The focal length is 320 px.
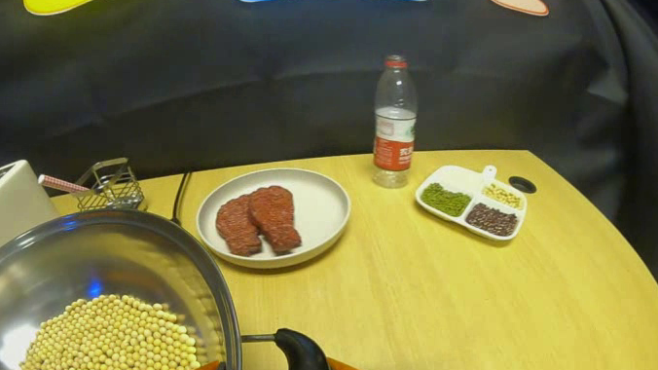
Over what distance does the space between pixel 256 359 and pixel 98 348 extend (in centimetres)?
13.6

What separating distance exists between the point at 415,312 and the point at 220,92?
456 millimetres

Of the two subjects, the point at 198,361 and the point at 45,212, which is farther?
the point at 45,212

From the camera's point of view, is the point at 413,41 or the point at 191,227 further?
the point at 413,41

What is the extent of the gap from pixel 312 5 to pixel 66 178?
1.995 ft

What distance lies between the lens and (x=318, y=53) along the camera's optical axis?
472 mm

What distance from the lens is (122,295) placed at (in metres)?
0.19

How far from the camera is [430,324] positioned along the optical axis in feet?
0.87

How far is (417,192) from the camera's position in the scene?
0.44 meters

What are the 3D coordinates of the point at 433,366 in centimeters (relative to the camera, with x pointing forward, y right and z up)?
(22.4, 10.4, -17.3)

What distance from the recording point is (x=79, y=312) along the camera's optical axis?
171 mm

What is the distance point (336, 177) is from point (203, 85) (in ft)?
0.91

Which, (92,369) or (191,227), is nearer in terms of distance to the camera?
(92,369)

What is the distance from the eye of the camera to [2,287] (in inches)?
5.34

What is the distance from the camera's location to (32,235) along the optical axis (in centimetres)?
17.1

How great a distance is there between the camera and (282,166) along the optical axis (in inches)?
21.58

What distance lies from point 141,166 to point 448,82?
0.60m

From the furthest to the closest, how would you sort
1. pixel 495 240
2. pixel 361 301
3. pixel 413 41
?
1. pixel 413 41
2. pixel 495 240
3. pixel 361 301

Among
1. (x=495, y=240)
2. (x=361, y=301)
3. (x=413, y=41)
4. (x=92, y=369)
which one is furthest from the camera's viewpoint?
(x=413, y=41)

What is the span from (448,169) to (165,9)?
0.54m

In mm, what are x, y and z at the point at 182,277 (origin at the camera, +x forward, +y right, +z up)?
(184, -98, -70)

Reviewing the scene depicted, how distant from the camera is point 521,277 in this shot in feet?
1.02

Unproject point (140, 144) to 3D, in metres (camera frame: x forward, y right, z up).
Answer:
(0.492, -0.335, 0.097)
